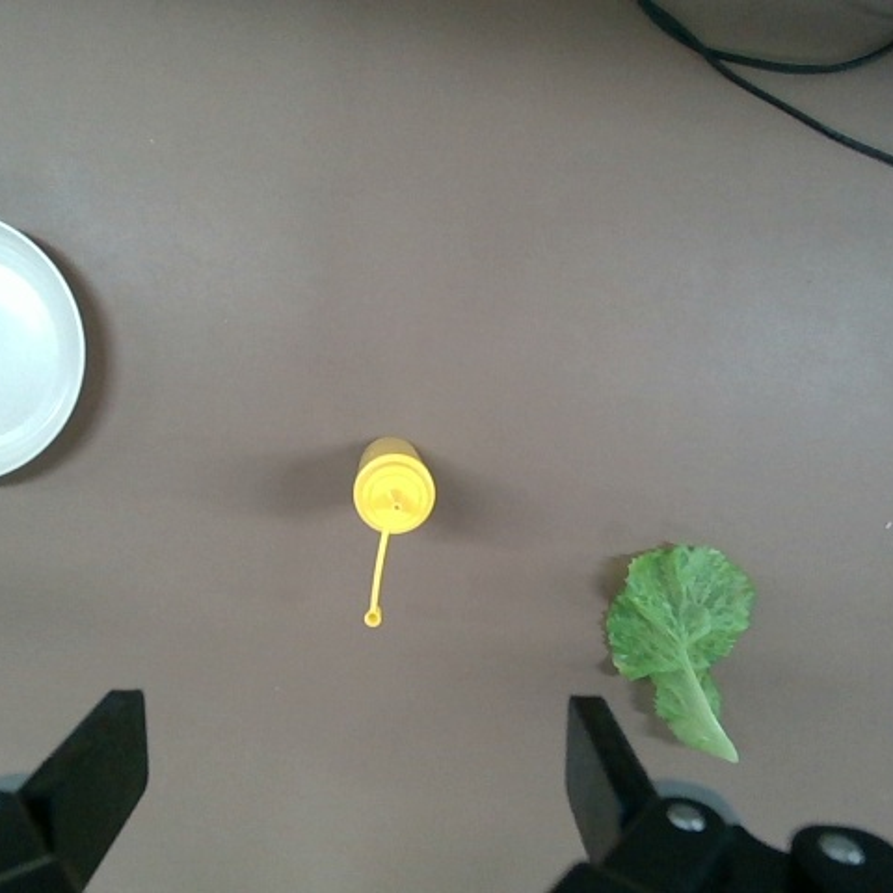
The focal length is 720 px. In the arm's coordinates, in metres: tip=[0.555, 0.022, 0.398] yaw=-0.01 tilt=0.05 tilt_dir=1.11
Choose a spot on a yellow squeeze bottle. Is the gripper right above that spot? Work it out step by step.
Yellow squeeze bottle: at (395, 484)
Spot straight below the gripper: (378, 522)
Offset right in the picture ≈ 0.010 m
Offset up in the picture ≈ 0.022 m
Picture right, in the arm's axes = (cos(yaw), sin(yaw)) = (cos(-0.01), sin(-0.01)) = (1.000, -0.010)
Picture up, in the arm's axes = (-sin(yaw), cos(yaw)) = (0.010, 1.000)
Move = offset right × picture right + offset up × picture up = 0.010 × (1.000, -0.010) + 0.022 × (0.010, 1.000) = (0.010, 0.022) m
New position = tip + move = (0.555, 0.022) + (0.010, 0.022) = (0.565, 0.044) m
Distance to move = √(0.010² + 0.022²) = 0.024 m
Lined up (within 0.02 m)? 0.024 ≥ 0.02, so no
